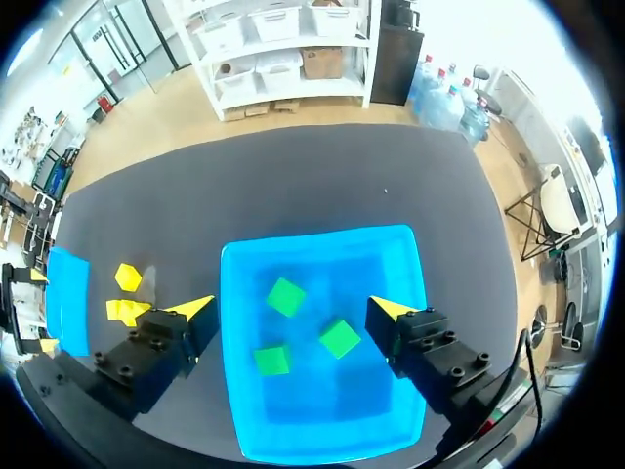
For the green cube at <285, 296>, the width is 3.1 cm.
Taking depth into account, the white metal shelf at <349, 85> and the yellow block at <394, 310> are 151.7 cm apart.
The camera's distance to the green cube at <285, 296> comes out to 19.7 cm.
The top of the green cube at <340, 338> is 4.1 cm above the work surface.
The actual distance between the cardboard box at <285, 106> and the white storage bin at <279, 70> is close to 29.2 cm.
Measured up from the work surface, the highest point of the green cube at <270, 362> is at 3.3 cm.
